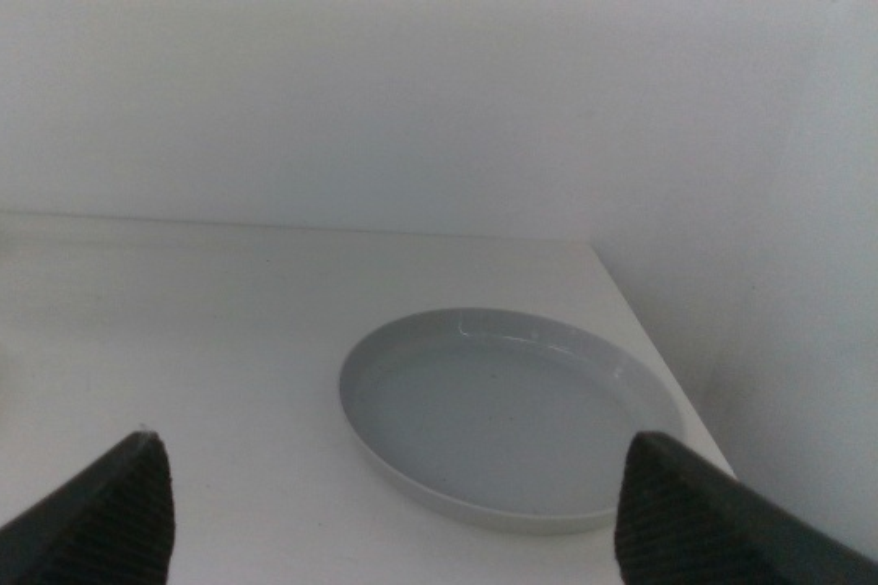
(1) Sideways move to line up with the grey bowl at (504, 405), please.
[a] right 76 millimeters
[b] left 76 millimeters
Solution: a
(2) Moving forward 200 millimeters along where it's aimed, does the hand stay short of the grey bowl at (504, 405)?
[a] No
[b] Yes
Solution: b
